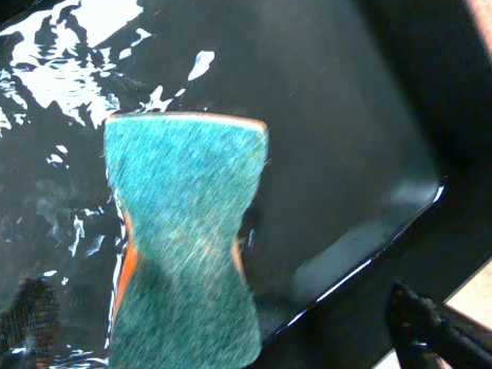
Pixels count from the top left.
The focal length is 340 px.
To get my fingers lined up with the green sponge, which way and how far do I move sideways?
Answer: The TCP must translate sideways to align with the green sponge, by 0.4 inches left.
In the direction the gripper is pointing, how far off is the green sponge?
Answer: Counting only the direction the gripper points, the green sponge is ahead of the jaw tips by 1.4 inches.
